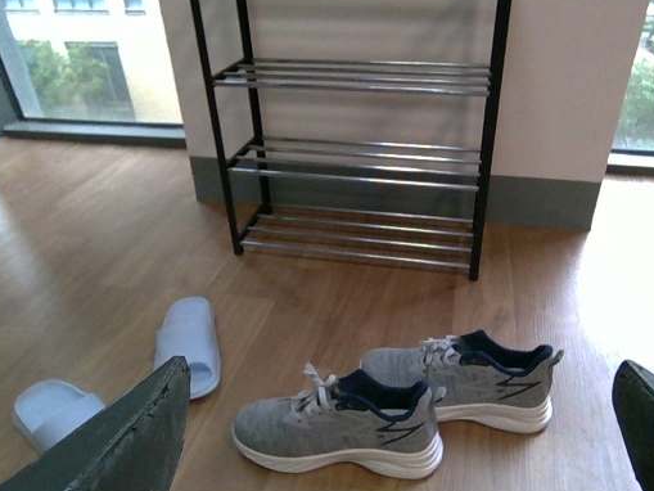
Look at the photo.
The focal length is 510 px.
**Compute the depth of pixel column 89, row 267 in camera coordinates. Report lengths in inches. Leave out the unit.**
42.2

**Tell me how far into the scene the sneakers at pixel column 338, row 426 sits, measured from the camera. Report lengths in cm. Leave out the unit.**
63.0

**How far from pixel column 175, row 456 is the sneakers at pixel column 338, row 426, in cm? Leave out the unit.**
56.9

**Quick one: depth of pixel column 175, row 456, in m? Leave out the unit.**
0.094

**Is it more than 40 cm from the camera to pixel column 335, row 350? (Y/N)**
Y

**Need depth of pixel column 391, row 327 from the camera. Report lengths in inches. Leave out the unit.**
34.0

